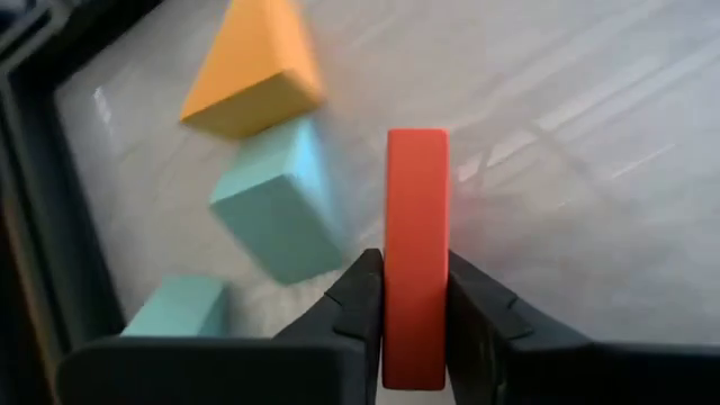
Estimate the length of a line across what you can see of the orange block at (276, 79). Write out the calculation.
Actual size: about 4.0 cm
Endpoints: (210, 49), (321, 100)
Apparent size = sqrt((321 - 210)^2 + (100 - 49)^2) = 122 px
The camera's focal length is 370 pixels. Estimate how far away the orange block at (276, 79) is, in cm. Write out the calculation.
Depth = focal length * actual size / apparent size = 370 * 4.0 / 122 = 12.1 cm
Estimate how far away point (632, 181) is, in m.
0.107
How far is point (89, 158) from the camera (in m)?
0.173
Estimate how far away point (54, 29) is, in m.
0.160
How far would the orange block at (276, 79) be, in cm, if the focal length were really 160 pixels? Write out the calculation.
Depth = focal length * actual size / apparent size = 160 * 4.0 / 122 = 5.2 cm
